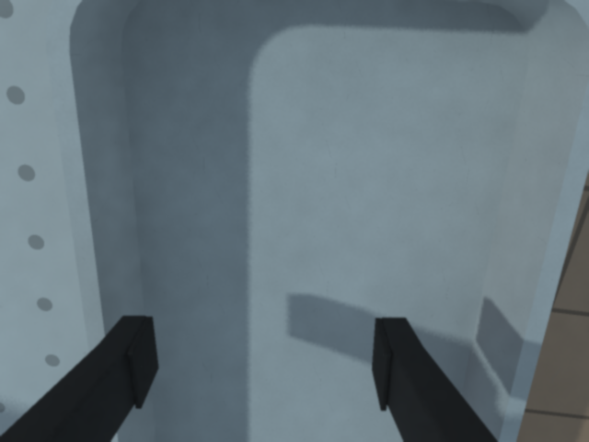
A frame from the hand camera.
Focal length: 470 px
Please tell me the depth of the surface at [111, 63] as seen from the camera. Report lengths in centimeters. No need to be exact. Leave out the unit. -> 17
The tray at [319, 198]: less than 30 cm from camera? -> Yes
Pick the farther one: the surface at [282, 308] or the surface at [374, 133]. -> surface at [282, 308]
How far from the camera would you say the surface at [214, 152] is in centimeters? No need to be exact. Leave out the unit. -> 19
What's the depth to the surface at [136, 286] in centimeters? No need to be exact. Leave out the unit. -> 21
